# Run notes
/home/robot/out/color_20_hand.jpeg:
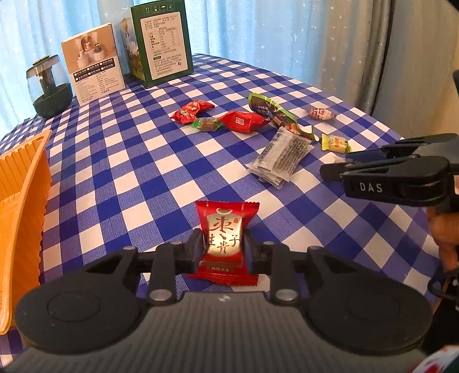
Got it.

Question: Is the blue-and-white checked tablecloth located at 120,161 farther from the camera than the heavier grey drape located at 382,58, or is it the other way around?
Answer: heavier grey drape

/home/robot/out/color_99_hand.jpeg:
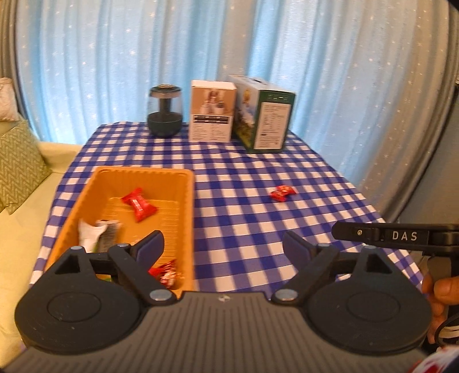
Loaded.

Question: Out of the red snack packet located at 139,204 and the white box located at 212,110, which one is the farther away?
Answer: white box

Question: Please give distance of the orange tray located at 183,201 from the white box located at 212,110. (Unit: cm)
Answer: 34.9

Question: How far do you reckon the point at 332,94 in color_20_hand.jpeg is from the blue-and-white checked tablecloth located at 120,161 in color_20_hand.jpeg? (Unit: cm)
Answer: 117.9

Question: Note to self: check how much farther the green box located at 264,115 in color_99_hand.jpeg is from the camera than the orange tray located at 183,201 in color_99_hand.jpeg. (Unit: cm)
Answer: 19.4

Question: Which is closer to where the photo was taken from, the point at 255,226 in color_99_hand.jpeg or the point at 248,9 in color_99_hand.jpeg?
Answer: point at 255,226 in color_99_hand.jpeg

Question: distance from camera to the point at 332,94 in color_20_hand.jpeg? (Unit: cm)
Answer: 103.0

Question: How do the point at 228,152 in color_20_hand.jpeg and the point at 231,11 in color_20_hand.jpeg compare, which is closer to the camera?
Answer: point at 228,152 in color_20_hand.jpeg

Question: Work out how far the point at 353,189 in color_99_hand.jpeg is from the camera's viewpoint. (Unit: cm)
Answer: 56.3

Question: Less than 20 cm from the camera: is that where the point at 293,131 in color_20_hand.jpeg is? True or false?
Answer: False.

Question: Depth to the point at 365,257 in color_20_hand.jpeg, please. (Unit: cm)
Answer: 14.9

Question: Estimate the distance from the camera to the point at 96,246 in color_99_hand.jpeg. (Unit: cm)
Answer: 28.7

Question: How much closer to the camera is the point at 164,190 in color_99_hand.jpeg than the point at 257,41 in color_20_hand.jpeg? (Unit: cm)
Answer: 30.3

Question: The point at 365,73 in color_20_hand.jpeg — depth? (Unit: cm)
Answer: 87.0

